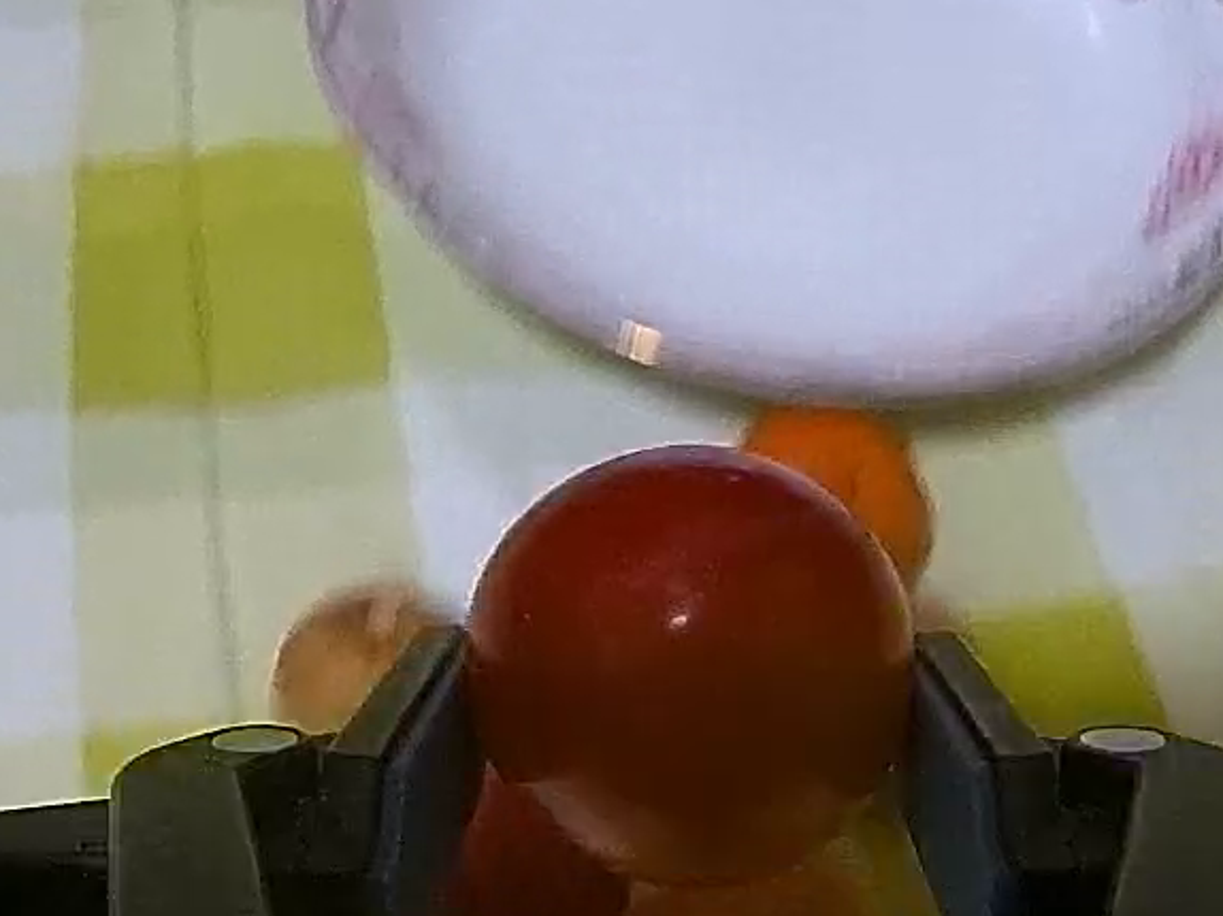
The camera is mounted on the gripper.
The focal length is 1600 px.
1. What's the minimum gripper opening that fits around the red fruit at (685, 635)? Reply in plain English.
The red fruit at (685, 635) measures 3.8 cm across.
